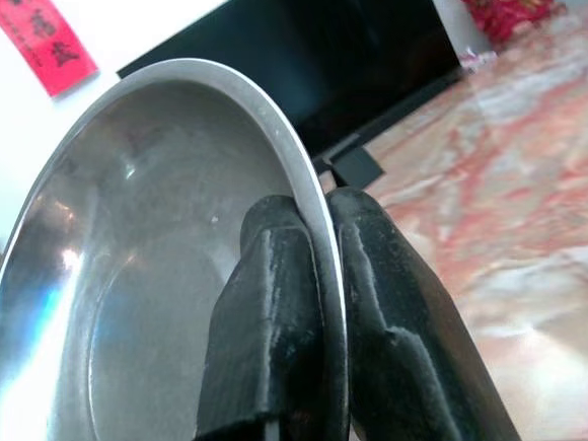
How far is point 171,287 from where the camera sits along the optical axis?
0.152 meters

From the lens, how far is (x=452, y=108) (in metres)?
0.846

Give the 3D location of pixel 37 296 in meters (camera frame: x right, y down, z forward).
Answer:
(-0.122, 0.036, 0.191)

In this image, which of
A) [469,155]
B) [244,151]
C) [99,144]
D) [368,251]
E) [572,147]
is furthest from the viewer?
[469,155]

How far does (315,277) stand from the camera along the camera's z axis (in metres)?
0.071

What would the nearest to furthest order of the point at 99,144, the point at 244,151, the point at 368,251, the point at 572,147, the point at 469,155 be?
1. the point at 368,251
2. the point at 244,151
3. the point at 99,144
4. the point at 572,147
5. the point at 469,155

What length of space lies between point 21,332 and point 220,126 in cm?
14.2

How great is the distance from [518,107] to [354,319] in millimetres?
675

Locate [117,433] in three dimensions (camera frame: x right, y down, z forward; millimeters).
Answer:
(-67, 81, 152)

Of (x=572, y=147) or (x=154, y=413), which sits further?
(x=572, y=147)

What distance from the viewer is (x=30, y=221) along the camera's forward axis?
187mm

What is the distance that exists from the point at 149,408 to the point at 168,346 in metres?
0.023

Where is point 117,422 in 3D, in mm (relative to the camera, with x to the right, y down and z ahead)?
(-68, 77, 155)

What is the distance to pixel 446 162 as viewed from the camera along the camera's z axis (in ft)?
1.946

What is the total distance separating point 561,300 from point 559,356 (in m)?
0.047

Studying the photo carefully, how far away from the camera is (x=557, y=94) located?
1.885 feet

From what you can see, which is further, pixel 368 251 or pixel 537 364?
pixel 537 364

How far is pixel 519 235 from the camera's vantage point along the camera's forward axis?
0.350 meters

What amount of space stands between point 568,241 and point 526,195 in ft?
0.325

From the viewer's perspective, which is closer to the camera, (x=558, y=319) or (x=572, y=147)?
(x=558, y=319)

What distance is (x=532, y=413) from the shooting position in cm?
21.5

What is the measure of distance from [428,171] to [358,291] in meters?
0.580

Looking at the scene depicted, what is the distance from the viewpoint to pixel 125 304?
0.173 m
